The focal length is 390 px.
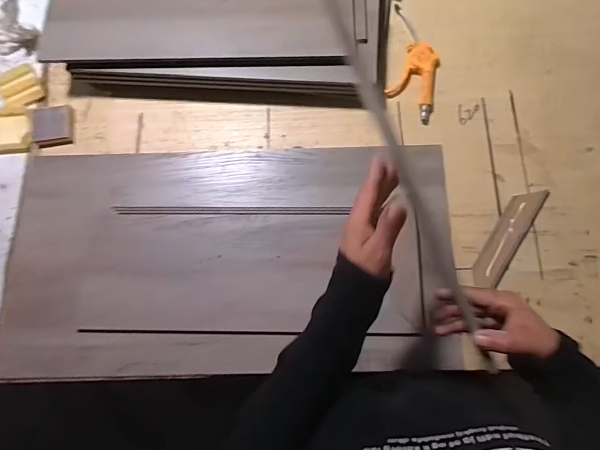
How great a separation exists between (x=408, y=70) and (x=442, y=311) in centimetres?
45.7

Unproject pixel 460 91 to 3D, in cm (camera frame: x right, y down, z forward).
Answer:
(29.1, -24.1, 68.4)

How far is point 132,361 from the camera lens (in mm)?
600

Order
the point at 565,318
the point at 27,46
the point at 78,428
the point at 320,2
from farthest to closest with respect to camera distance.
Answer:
1. the point at 78,428
2. the point at 27,46
3. the point at 320,2
4. the point at 565,318

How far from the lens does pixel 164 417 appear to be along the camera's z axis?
108.1 centimetres

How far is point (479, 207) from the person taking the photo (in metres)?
0.63

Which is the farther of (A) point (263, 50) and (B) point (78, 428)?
(B) point (78, 428)

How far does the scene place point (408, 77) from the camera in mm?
686

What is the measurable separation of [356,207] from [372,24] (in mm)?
446

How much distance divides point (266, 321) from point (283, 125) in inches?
13.41

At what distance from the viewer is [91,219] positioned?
0.65 m

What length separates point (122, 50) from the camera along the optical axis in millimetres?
681

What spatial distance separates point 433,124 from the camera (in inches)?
26.43

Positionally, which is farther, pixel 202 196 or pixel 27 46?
pixel 27 46

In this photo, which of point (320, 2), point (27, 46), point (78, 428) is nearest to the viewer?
point (320, 2)

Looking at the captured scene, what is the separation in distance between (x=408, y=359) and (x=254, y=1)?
647 mm

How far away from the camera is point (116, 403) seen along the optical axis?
1.02m

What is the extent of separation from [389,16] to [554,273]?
546 mm

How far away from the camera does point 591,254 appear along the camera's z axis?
0.60 meters

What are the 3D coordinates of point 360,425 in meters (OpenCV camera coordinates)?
(0.068, 0.224, 0.431)

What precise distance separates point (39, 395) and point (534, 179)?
3.645 ft

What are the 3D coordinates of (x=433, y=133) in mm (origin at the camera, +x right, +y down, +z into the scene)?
(235, -160, 666)
